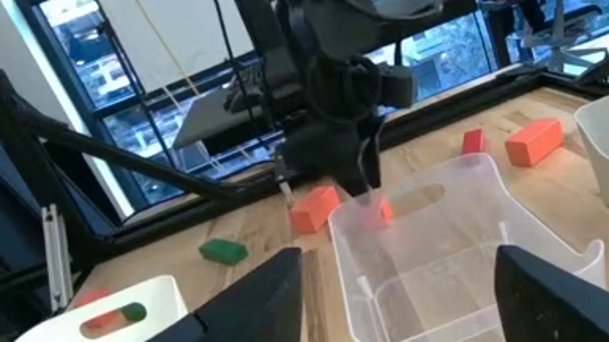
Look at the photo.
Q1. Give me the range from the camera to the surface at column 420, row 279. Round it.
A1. 0.42 m.

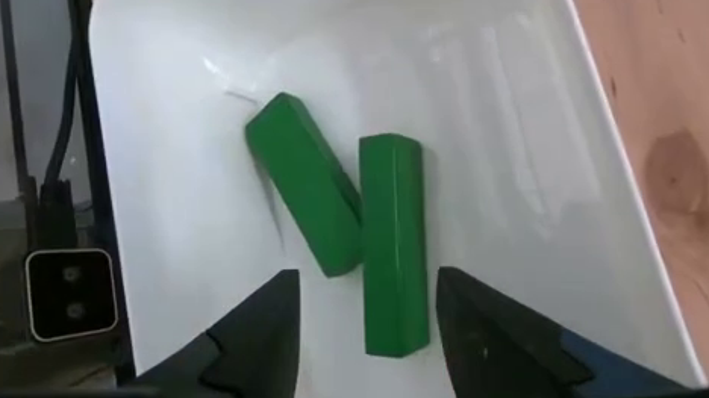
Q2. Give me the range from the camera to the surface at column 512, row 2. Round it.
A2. 0.18 m.

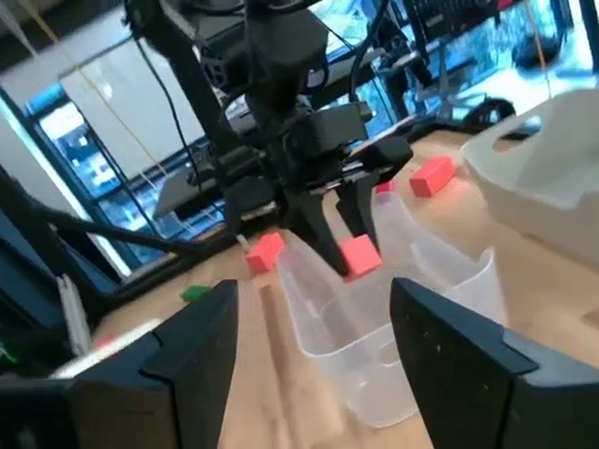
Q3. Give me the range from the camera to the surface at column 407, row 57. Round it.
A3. 2.54 m.

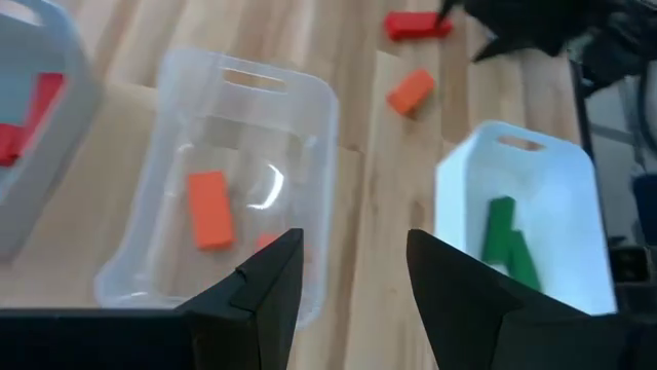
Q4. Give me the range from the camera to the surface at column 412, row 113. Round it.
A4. 0.40 m.

